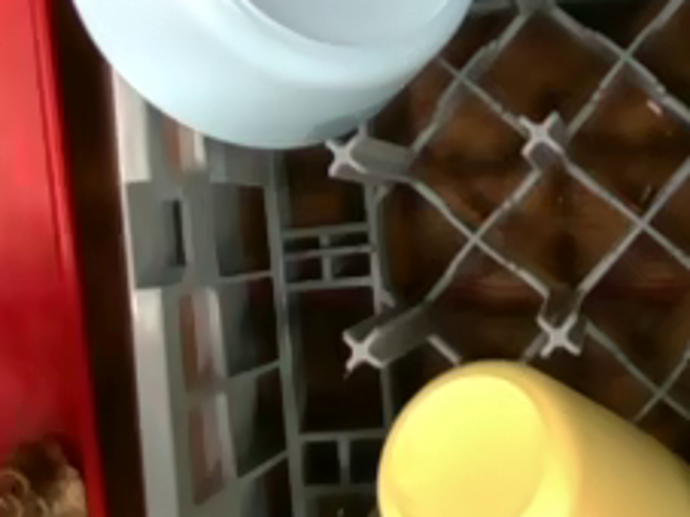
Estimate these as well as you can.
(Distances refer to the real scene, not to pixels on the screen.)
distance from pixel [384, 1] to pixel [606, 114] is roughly 4.5 inches
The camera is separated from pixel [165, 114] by 10.5 inches.
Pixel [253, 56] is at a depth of 9.4 inches.
